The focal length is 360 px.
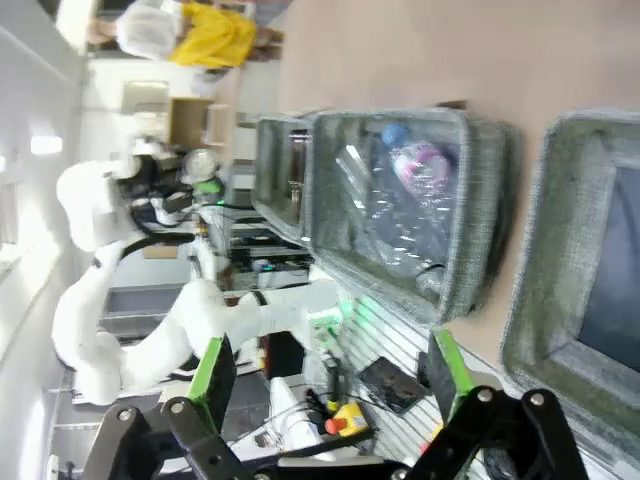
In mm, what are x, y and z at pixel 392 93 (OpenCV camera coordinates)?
(108, -232, 512)

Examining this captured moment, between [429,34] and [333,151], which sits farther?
[333,151]

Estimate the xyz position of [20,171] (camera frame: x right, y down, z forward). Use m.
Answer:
(-2.689, -0.674, 2.421)

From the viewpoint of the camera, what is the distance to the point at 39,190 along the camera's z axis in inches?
111.83

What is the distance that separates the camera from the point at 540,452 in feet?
0.248

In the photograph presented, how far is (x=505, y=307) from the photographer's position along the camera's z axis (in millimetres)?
360

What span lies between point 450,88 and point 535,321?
0.293 m

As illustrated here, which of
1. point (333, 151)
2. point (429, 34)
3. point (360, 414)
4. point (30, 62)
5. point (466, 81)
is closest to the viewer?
point (466, 81)

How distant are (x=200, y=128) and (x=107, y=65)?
132.58 inches

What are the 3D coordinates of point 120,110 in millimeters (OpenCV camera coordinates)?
(-2747, -1870, 4240)

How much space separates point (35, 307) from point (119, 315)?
1869mm

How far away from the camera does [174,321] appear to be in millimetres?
839

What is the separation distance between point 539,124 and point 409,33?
26.1cm

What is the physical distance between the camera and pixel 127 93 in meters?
4.283

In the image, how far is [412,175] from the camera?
0.452m

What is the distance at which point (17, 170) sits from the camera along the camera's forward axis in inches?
93.31

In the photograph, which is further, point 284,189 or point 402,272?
point 284,189

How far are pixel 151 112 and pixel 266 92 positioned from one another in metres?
3.068

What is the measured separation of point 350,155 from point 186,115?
6.866 feet

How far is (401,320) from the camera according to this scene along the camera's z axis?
0.748m

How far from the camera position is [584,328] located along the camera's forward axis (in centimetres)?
26.8

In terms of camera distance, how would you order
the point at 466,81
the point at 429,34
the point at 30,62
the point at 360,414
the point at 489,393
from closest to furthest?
the point at 489,393 < the point at 466,81 < the point at 429,34 < the point at 360,414 < the point at 30,62

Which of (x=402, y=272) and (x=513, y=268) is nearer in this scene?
(x=513, y=268)
